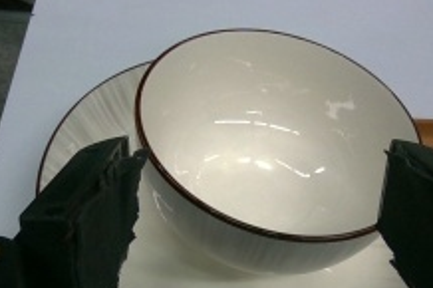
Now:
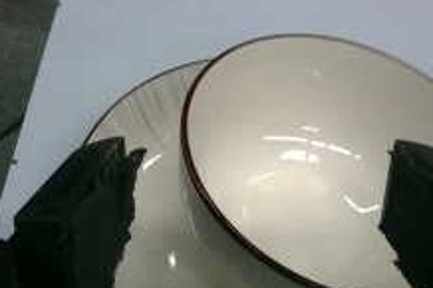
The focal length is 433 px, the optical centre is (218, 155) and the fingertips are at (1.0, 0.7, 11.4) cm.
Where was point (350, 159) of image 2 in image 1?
[290, 135]
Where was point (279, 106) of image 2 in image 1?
[224, 92]
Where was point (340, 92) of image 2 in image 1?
[277, 76]
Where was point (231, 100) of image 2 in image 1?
[181, 89]
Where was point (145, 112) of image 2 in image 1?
[112, 106]
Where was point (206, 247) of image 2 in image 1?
[174, 225]
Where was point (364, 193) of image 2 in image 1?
[306, 162]
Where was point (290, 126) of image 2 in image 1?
[235, 110]
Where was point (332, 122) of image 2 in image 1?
[272, 105]
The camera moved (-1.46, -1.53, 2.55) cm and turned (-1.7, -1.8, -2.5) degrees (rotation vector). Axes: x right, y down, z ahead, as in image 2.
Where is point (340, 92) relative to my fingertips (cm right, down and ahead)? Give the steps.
Match in image 1: (277, 76)
Lens distortion: small
With the camera's turn undone = (277, 76) rotated by (1.7, 1.8, 2.5) degrees = (295, 65)
Shift in x = 295 − 340 = -45 px
Pixels from centre = 295 − 218 = 77 px
Depth = (focal length × move right − pixels from centre × move ahead) ÷ shift = (433 × (-1.46) − 77 × 2.55) ÷ (-45) = (-632.18 − 196.35) ÷ (-45) = -828.53 ÷ (-45) = 18.4 cm
Right of the camera = (x − centre x) × depth ÷ focal length = (340 − 218) × 18.4 ÷ 433 = 5.2 cm
Down from the camera = (y − centre y) × depth ÷ focal length = (92 − 155) × 18.4 ÷ 433 = -2.7 cm
Offset = (right, down, depth) − fingertips = (5.2, -2.7, 18.4) − (1.0, 0.7, 11.4) = (4.2, -3.4, 7.0) cm
Between the fingers? no
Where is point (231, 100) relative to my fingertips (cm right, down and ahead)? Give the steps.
Match in image 1: (181, 89)
Lens distortion: small
With the camera's turn undone = (181, 89) rotated by (1.7, 1.8, 2.5) degrees = (198, 75)
Shift in x = 198 − 231 = -33 px
Pixels from centre = 198 − 218 = -20 px
Depth = (focal length × move right − pixels from centre × move ahead) ÷ shift = (433 × (-1.46) − (-20) × 2.55) ÷ (-33) = (-632.18 − (-51)) ÷ (-33) = -581.18 ÷ (-33) = 17.6 cm
Right of the camera = (x − centre x) × depth ÷ focal length = (231 − 218) × 17.6 ÷ 433 = 0.5 cm
Down from the camera = (y − centre y) × depth ÷ focal length = (100 − 155) × 17.6 ÷ 433 = -2.2 cm
Offset = (right, down, depth) − fingertips = (0.5, -2.2, 17.6) − (1.0, 0.7, 11.4) = (-0.5, -2.9, 6.2) cm
Between the fingers? no
